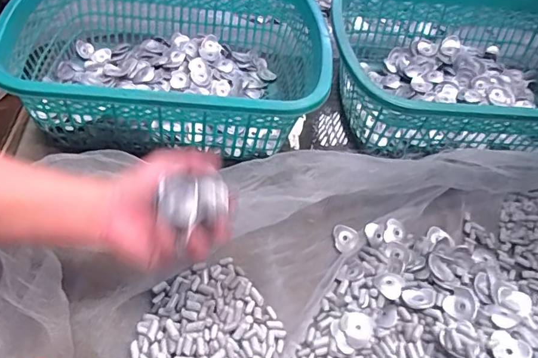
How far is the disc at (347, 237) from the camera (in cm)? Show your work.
Opposite edges: (342, 224), (342, 254)
True size ≈ 3.9 cm
Apparent size = 254 - 224 = 30 px
Focal length ≈ 460 px
Distance from the camera = focal length × true size / apparent size = 460 × 3.9 / 30 = 59.8 cm
